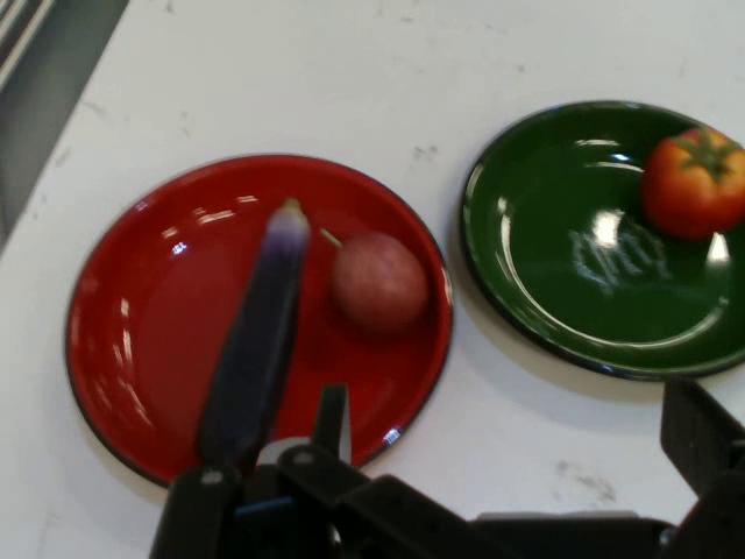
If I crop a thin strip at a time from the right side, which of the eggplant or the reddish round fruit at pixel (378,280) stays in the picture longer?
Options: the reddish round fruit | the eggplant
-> the eggplant
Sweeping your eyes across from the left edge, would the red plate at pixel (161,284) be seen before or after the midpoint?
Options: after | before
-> before
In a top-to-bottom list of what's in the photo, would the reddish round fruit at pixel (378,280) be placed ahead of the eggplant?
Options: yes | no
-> yes
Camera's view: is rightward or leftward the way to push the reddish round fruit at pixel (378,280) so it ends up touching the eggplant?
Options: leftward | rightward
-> leftward
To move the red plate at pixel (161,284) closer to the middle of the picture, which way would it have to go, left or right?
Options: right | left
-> right
